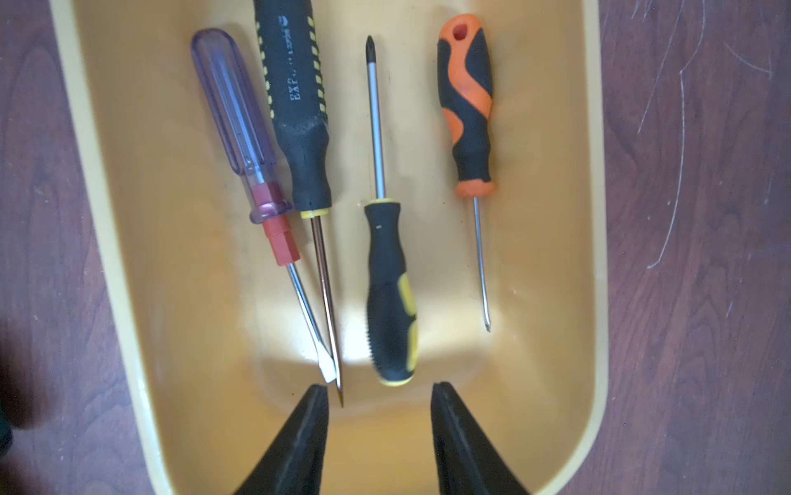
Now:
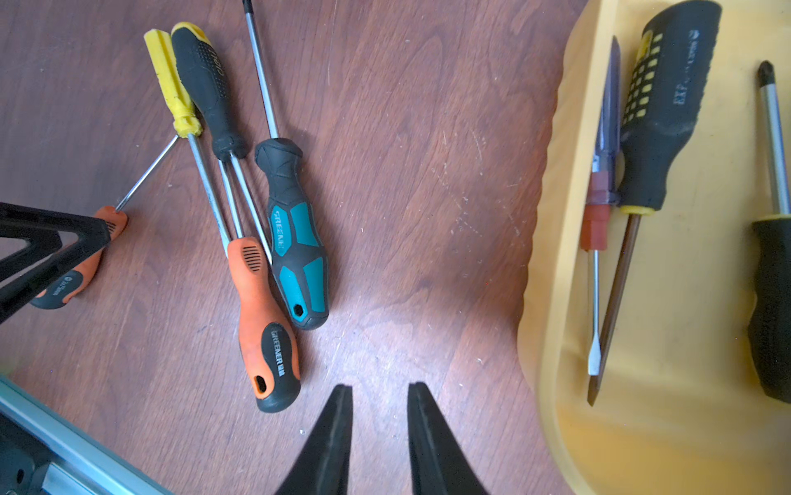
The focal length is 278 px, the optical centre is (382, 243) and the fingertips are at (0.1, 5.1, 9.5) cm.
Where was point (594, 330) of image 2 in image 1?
[313, 338]
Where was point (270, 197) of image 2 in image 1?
out of view
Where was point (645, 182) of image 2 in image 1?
[303, 186]
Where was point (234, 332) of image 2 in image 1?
out of view
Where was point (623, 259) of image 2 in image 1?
[319, 263]
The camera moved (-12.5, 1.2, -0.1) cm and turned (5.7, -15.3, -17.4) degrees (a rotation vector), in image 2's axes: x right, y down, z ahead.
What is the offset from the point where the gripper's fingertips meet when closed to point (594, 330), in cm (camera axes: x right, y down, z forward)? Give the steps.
Same point in image 1: (313, 338)
Lens distortion: small
Without the rotation = (313, 338) rotated by (-5.7, 15.3, 17.4) degrees = (357, 351)
Shift in x = 357 − 594 = -237 px
Pixels from centre = 357 − 382 = -25 px
Depth = (focal length × move right − pixels from centre × move ahead) / shift = (278 × (-12.5) − (-25) × (-0.1)) / (-237) = (-3475 − 2.5) / (-237) = -3477.5 / (-237) = 14.7 cm
Right of the camera ≈ 11.3 cm
Down from the camera ≈ 4.3 cm
Offset = (right, down, depth) − fingertips = (11.3, 4.3, 14.7) − (0.1, 5.1, 9.5) = (11.2, -0.8, 5.2) cm
Between the fingers? no
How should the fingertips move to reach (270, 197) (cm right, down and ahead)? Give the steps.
Same point in image 1: out of view, so can't triangulate
Estimated depth ≈ 16.6 cm
Right of the camera = (x − centre x) × depth / focal length = (270 − 382) × 16.6 / 278 = -6.7 cm
Down from the camera = (y − centre y) × depth / focal length = (197 − 243) × 16.6 / 278 = -2.7 cm
Offset = (right, down, depth) − fingertips = (-6.7, -2.7, 16.6) − (0.1, 5.1, 9.5) = (-6.8, -7.8, 7.1) cm
Between the fingers? no
